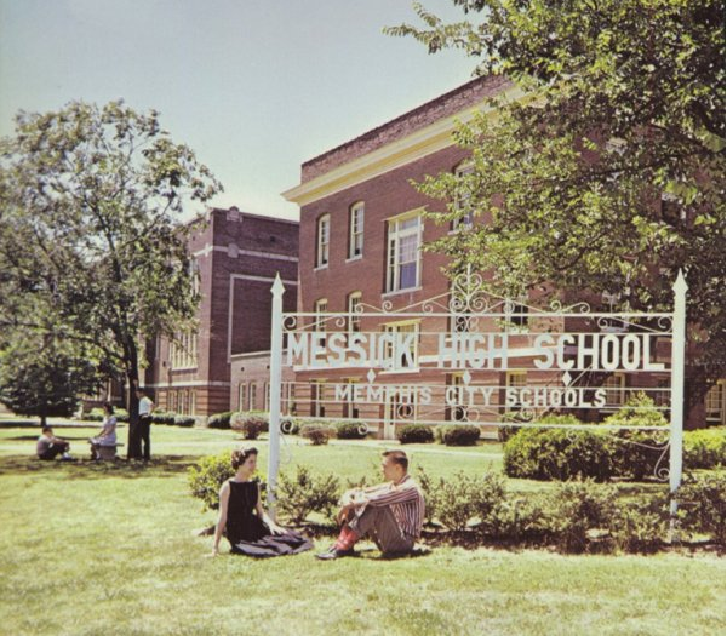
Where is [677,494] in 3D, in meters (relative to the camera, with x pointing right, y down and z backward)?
(2.97, 1.67, -7.46)

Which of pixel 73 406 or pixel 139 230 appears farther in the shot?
pixel 73 406

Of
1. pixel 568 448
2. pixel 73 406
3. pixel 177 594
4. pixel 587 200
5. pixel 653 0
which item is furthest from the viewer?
pixel 73 406

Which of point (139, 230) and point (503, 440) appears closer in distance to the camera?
point (139, 230)

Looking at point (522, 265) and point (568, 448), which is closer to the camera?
point (522, 265)

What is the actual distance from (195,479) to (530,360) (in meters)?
12.9

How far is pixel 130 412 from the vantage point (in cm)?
1656

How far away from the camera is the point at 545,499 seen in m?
7.92

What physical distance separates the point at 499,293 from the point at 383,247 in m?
16.7

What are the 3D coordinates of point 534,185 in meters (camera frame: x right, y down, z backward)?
(2.19, -1.69, -10.11)

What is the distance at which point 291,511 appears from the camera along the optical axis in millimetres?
8133

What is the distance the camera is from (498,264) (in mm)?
10656

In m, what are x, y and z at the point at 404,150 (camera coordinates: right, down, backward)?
(1.33, -5.50, -26.02)

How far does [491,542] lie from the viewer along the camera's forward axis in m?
7.65

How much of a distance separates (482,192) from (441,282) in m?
13.6

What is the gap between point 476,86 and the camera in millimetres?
22922

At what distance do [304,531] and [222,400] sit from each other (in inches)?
1075

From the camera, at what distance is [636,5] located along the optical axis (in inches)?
295

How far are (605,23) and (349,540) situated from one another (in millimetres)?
5450

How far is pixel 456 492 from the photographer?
7.88 m

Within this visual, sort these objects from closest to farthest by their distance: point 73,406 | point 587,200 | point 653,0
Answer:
1. point 653,0
2. point 587,200
3. point 73,406

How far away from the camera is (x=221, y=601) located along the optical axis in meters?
5.76

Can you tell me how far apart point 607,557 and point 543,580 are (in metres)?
1.10
